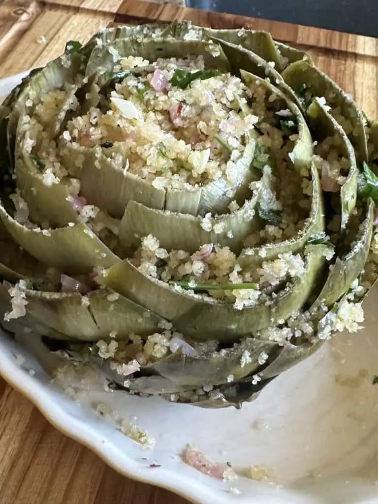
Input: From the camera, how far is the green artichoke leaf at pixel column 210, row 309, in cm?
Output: Maybe 26.8 cm.
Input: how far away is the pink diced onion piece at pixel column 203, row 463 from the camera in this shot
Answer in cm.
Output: I'd say 29.9 cm.
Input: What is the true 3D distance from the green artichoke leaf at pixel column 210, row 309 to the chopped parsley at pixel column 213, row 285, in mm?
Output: My estimate is 8 mm.
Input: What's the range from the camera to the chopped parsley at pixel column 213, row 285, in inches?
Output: Roughly 10.7 in.
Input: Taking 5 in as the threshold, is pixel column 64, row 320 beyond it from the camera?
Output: yes
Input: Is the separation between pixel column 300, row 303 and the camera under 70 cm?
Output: yes
